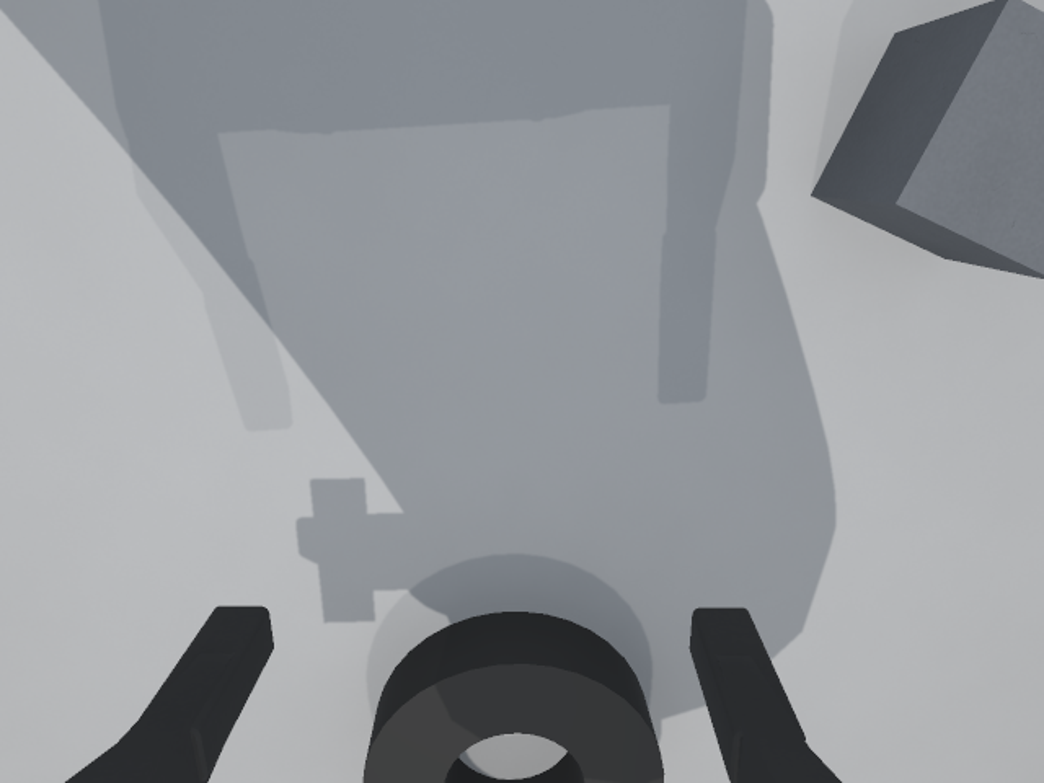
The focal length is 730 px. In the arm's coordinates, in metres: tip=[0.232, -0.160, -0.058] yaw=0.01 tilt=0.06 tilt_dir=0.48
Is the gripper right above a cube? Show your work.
Cube: pixel (953, 141)
Spot straight below the gripper: (482, 529)
Offset right in the image ≈ 0.075 m
Offset up in the image ≈ 0.082 m
Image right, in the arm's axes = (cos(yaw), sin(yaw)) = (cos(0.01), sin(0.01)) = (1.000, 0.010)
Image up, in the arm's axes = (-sin(yaw), cos(yaw)) = (-0.010, 1.000)
Move = offset right × image right + offset up × image up = 0.075 × (1.000, 0.010) + 0.082 × (-0.010, 1.000) = (0.074, 0.083) m
New position = tip + move = (0.232, -0.160) + (0.074, 0.083) = (0.306, -0.077) m
Length of the move = √(0.074² + 0.083²) = 0.111 m
Lined up (within 0.02 m)? 0.111 ≥ 0.02, so no
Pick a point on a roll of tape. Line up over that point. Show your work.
Roll of tape: pixel (513, 695)
Spot straight below the gripper: (482, 529)
Offset right in the image ≈ 0.006 m
Offset up in the image ≈ -0.030 m
Image right, in the arm's axes = (cos(yaw), sin(yaw)) = (cos(0.01), sin(0.01)) = (1.000, 0.010)
Image up, in the arm's axes = (-sin(yaw), cos(yaw)) = (-0.010, 1.000)
Move = offset right × image right + offset up × image up = 0.006 × (1.000, 0.010) + (-0.030) × (-0.010, 1.000) = (0.006, -0.030) m
New position = tip + move = (0.232, -0.160) + (0.006, -0.030) = (0.238, -0.190) m
Length of the move = √(0.006² + (-0.030)²) = 0.031 m
Already lined up (within 0.02 m)? 0.031 ≥ 0.02, so no
